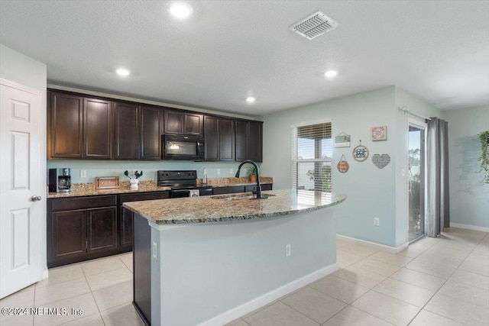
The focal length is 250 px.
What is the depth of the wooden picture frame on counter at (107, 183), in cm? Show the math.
Opposite edges: (95, 183), (119, 182)
Physical size ≈ 38.1 cm
Apparent size = √((119 − 95)² + (183 − 182)²) = 24 px
Depth = focal length × physical size / apparent size = 250 × 38.1 / 24 = 396.9 cm
